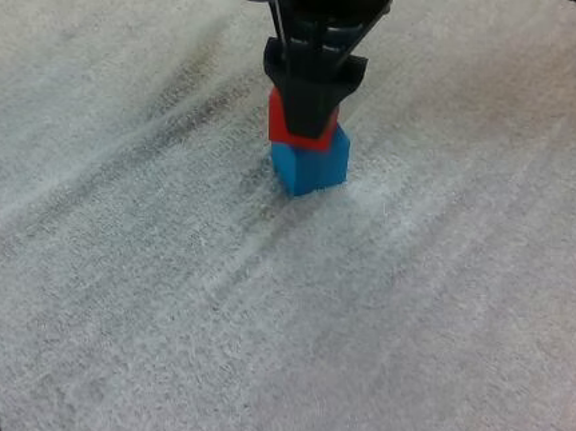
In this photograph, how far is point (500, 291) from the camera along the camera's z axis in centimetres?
48.7

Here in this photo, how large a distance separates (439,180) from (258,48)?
18.1 cm

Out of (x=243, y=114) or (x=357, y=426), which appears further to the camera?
(x=243, y=114)

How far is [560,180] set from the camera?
547mm

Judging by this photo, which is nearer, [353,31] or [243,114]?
[353,31]

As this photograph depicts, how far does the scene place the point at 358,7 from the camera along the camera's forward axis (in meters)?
0.373

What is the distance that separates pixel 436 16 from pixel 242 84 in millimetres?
177

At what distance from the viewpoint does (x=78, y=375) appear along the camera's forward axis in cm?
43.9

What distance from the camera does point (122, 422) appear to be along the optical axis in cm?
42.3

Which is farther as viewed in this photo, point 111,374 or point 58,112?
point 58,112

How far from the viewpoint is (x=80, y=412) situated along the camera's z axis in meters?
0.425

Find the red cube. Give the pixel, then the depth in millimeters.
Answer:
(282,127), 479 millimeters

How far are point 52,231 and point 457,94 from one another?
0.304m

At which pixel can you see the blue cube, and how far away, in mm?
(312, 163), 510 mm

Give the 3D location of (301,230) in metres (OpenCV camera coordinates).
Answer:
(0.008, 0.009, 0.513)

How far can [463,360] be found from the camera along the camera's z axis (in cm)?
45.6

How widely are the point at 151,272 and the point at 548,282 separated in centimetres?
23.7

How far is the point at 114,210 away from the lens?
1.692 feet

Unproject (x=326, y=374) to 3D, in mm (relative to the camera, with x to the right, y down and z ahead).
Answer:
(21, 87, 447)
